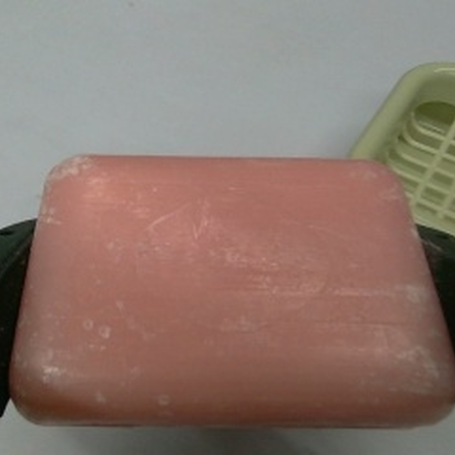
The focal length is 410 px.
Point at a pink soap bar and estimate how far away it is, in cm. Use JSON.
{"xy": [230, 300], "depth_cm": 6.7}
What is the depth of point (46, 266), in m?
0.071
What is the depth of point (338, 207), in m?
0.077
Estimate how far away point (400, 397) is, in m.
0.062
